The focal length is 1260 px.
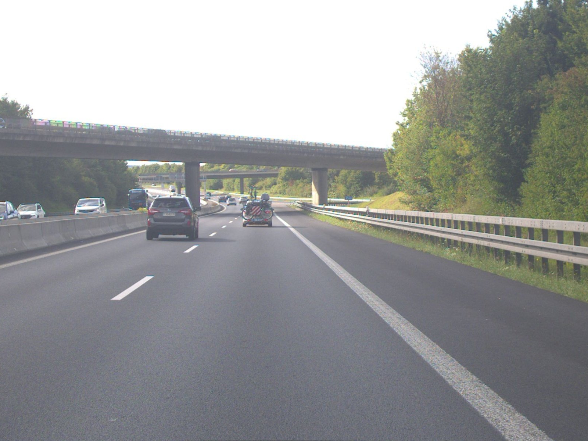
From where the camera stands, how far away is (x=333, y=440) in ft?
26.7

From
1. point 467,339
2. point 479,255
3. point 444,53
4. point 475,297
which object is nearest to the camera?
point 467,339

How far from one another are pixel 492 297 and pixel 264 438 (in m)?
12.5

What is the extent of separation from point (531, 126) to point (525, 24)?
32.3 feet

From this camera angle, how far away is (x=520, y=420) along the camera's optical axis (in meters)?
8.96

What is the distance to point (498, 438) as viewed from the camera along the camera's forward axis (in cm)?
826

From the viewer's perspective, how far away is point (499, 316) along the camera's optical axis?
56.0 ft

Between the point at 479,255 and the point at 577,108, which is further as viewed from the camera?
the point at 577,108

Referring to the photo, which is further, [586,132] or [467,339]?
[586,132]

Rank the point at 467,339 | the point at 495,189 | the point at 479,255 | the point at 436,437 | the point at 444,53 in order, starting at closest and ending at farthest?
the point at 436,437
the point at 467,339
the point at 479,255
the point at 495,189
the point at 444,53

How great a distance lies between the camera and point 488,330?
15103 mm

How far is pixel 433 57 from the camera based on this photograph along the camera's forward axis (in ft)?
233

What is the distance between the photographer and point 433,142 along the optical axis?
7165 centimetres

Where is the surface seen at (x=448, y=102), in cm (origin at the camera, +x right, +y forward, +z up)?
(884, 7207, 670)

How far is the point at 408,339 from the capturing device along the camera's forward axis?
14102 millimetres

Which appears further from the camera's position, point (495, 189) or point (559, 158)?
point (495, 189)

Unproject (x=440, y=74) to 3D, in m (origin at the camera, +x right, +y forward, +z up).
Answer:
(8.52, 73.21, 8.44)

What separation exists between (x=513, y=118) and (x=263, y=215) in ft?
101

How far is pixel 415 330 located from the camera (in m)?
15.1

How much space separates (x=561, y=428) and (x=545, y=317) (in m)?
8.35

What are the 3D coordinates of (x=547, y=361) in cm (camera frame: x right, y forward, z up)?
(245, 1222, -135)

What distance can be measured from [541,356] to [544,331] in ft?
8.52

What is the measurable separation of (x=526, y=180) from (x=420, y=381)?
35188 millimetres
